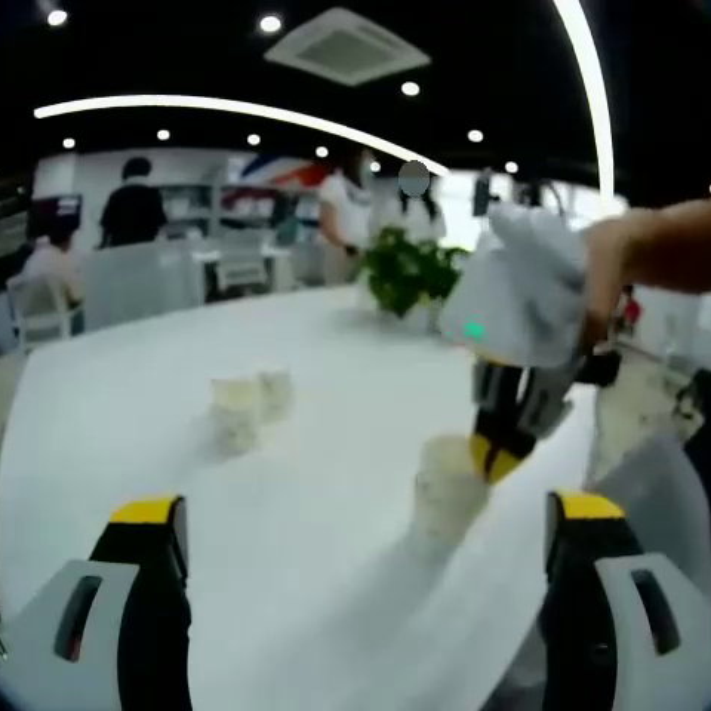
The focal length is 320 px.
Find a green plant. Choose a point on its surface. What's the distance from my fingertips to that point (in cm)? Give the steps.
Where the fingertips would meet: pixel (348, 486), depth: about 12.4 cm
Green plant: pixel (409, 273), depth: about 76.6 cm
Ahead = object depth - fingertip depth = 76.6 - 12.4 = 64.2 cm
Right of the fingertips: about 14.0 cm
Down from the fingertips: about -28.0 cm
Total distance = sqrt(ahead^2 + right^2 + down^2) = sqrt(64.2^2 + 14.0^2 + (-28.0)^2) = 71.4 cm
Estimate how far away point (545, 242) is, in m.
0.100
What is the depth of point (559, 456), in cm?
43.1
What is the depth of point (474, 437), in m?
0.231
